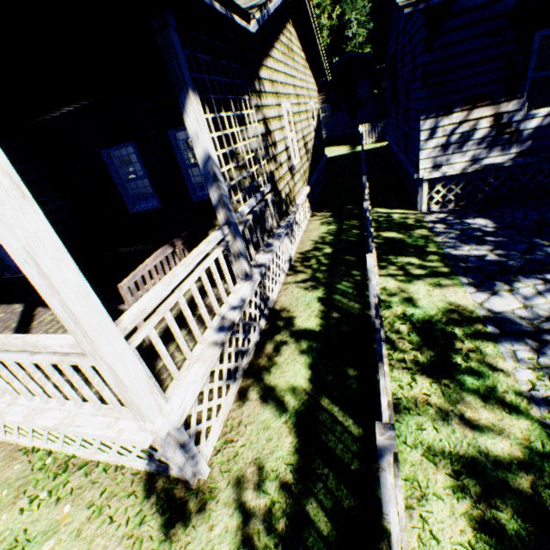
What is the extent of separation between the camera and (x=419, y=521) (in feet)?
7.75

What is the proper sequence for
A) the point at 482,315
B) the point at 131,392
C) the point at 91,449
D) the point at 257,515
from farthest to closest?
the point at 482,315, the point at 91,449, the point at 257,515, the point at 131,392

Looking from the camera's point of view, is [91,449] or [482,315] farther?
[482,315]

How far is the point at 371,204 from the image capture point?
955 centimetres

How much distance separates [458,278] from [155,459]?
5.47 meters

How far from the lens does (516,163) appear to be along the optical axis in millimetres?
6766

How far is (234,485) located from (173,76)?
464cm

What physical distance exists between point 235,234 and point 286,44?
7.38 meters

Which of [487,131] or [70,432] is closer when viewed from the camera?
[70,432]

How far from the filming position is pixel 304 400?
11.8 ft

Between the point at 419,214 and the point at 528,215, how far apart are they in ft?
7.63

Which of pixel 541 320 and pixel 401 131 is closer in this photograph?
pixel 541 320

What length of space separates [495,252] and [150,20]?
21.9ft

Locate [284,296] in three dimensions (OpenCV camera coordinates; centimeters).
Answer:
(21, 45, 586)

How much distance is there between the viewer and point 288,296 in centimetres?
583

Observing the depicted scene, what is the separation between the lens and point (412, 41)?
7.20m

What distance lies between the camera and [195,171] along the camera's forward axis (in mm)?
17016

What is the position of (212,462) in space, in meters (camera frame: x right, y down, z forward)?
(-0.72, 2.18, 3.19)

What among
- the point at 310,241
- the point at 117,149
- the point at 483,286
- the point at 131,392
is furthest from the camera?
the point at 310,241

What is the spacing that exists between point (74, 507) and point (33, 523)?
17.2 inches

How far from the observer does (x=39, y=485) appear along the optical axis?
11.2ft

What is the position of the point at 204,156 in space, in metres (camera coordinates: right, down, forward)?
(-0.93, -1.56, 3.62)

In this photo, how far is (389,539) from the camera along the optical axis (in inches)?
91.0
